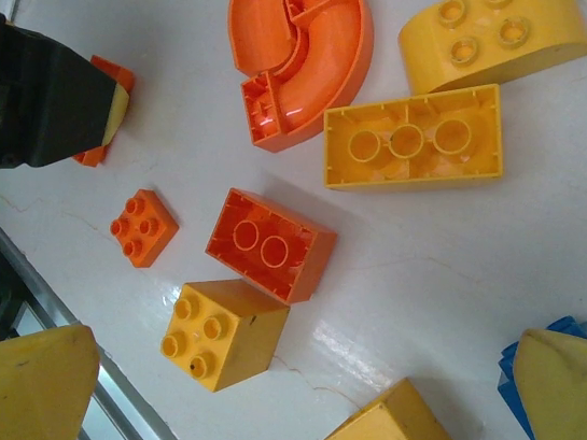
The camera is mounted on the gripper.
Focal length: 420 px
> At a constant speed, which of the small orange square brick at (143, 226) or the rounded yellow brick at (497, 26) would the camera reach later if heading straight for it?
the small orange square brick
> To tow the small orange square brick at (143, 226) closer to the centre of the photo, which side of it should the rope be tied to, right or left?
right
> If the rounded yellow brick at (497, 26) and the small orange square brick at (143, 226) were accidentally swapped, on which side of the small orange square brick at (143, 226) would the rounded yellow brick at (497, 26) then be, left or right?
left
> Taking x to grow rightward, would the offset dx = x_object - x_centre for the rounded yellow brick at (497, 26) be negative or positive?
positive
> If the picture were mirrored vertically, on which side of the long yellow brick at (413, 139) would the hollow orange brick at (270, 244) show up, left or right?
left
